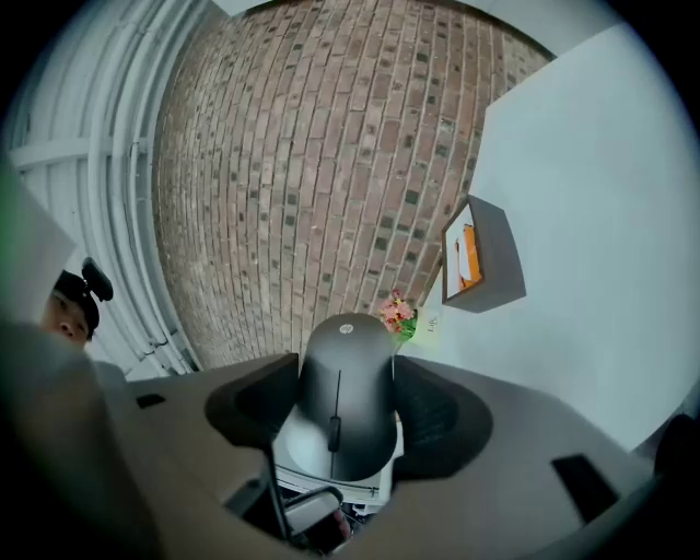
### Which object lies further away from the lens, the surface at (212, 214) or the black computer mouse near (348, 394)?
surface at (212, 214)

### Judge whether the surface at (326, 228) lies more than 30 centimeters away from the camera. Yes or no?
yes

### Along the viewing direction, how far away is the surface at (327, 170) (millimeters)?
505

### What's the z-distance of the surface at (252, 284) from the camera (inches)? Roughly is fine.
30

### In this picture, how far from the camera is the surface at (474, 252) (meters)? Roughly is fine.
0.26

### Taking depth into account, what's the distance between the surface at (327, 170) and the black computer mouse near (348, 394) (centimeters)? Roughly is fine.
61

